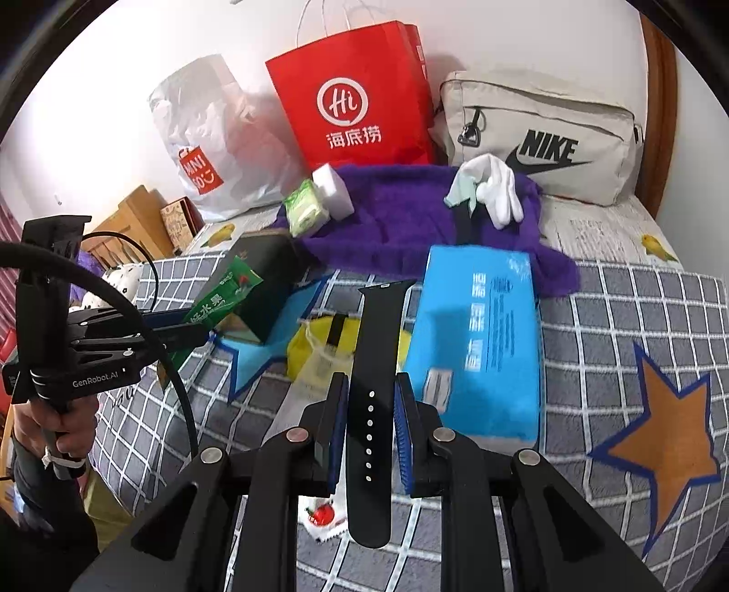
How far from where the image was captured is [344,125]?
14.95 inches

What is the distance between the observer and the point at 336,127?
1.266 ft

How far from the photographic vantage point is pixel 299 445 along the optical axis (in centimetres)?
7.0

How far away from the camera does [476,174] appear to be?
0.300m

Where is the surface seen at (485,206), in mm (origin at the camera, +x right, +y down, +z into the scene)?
(140, -126, 305)

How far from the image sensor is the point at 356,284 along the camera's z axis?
0.987 ft

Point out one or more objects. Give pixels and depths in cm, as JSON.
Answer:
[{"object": "black watch strap", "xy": [376, 391], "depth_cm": 11.2}, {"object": "blue tissue pack", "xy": [483, 346], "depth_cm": 16.1}, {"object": "purple towel", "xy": [401, 214], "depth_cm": 36.5}, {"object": "beige pouch", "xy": [542, 136], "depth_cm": 28.4}, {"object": "white glove", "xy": [499, 189], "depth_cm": 27.9}]

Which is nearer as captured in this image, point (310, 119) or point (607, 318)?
point (607, 318)

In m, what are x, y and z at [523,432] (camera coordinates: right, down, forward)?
(0.084, 0.068, 0.127)

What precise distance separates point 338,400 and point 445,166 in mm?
396

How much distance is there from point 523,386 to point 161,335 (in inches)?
9.16

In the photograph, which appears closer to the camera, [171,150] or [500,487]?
[500,487]

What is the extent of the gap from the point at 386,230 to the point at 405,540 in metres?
0.329

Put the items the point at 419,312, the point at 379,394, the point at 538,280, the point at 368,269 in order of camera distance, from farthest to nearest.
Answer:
1. the point at 368,269
2. the point at 538,280
3. the point at 419,312
4. the point at 379,394

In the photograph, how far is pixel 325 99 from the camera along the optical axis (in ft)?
1.138

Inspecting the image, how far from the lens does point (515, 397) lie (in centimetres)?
13.9

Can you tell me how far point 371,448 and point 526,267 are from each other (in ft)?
0.582

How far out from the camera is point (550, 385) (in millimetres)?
183
